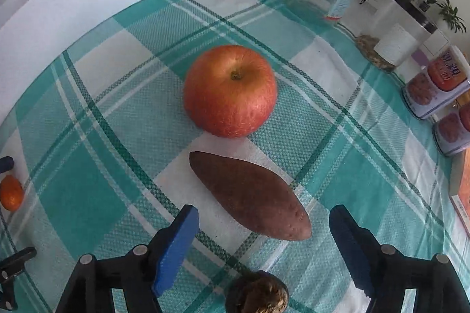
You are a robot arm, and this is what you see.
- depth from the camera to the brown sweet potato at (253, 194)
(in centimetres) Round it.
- ~12 centimetres
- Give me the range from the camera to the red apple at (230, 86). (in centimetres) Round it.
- ~12 centimetres
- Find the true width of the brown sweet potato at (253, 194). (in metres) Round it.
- ~0.04 metres
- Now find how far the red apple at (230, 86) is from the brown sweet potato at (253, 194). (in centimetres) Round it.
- ~6 centimetres
